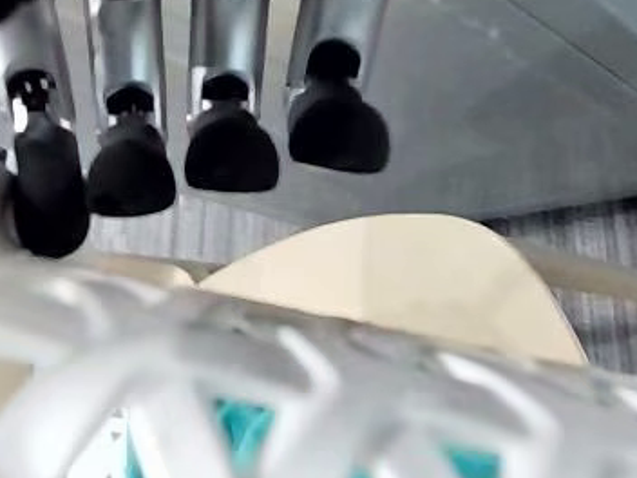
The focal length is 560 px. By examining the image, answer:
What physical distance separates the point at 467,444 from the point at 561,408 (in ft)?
0.056

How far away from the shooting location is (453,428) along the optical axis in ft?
0.268

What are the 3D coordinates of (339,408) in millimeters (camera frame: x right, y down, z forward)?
(2, 22, 78)

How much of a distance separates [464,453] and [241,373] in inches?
1.24

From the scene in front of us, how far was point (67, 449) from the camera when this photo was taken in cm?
6.4

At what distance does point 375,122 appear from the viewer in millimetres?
116

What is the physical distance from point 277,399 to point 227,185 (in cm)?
6.2

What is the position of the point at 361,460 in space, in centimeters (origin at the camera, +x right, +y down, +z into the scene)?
(0.5, 2.8, 7.4)

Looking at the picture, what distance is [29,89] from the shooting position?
104 millimetres

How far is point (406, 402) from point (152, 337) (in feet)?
0.118

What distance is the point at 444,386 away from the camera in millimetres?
87

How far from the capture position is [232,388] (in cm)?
7.5

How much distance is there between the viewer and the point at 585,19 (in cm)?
32.6

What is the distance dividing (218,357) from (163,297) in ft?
0.044

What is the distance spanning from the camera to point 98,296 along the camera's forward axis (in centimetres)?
7.9

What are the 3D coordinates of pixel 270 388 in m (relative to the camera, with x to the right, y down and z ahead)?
(-0.007, 0.020, 0.076)

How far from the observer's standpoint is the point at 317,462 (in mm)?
71
